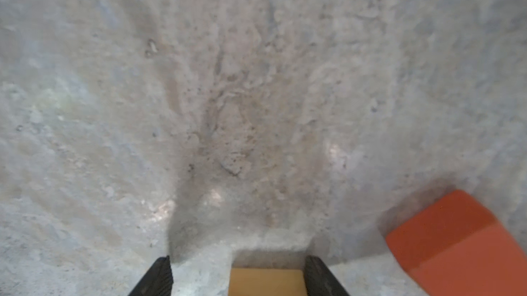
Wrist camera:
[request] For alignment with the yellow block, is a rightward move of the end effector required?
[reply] yes
